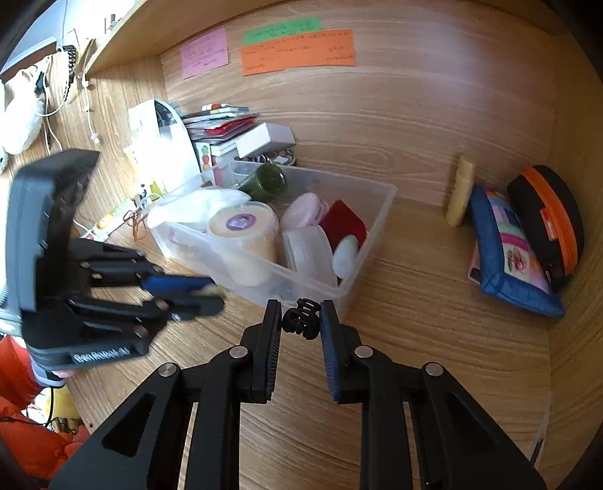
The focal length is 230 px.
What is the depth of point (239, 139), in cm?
35.2
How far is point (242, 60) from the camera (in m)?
0.315
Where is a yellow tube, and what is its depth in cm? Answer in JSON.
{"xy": [460, 192], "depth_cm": 24.9}
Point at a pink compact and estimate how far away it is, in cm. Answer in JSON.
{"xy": [303, 207], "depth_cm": 23.5}
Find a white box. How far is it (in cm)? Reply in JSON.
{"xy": [264, 140], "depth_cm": 32.9}
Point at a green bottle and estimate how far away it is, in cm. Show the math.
Pixel: (266, 181)
Opposite edges: (253, 172), (277, 198)
Size in the image = √((277 - 253)² + (198 - 172)²) = 35 px
Physical size ≈ 3.8 cm
Depth = focal length · physical size / size in the image = 230 · 3.8 / 35 = 25.0 cm
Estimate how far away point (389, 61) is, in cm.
22.6
